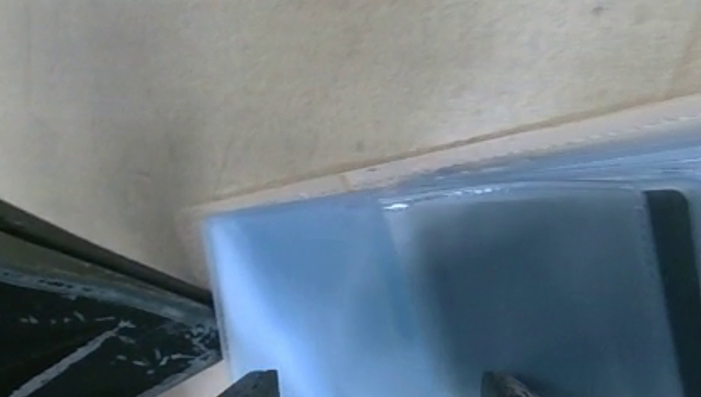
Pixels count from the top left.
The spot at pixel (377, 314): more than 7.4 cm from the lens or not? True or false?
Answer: true
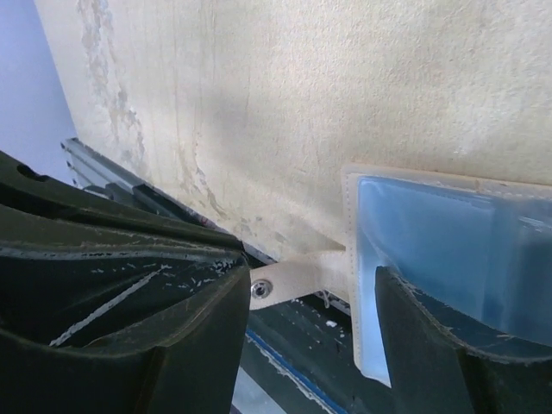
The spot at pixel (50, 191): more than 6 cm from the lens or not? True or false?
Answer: true
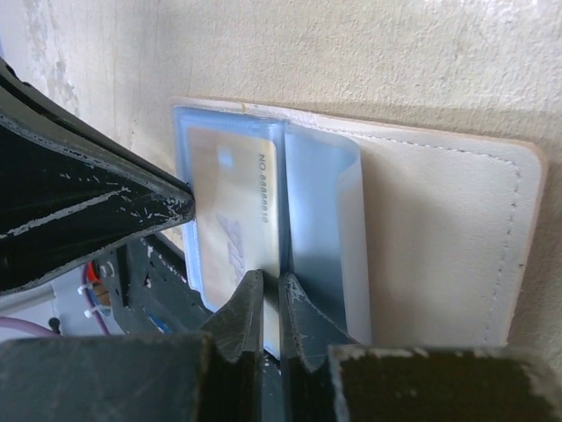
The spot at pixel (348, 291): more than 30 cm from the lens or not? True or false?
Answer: false
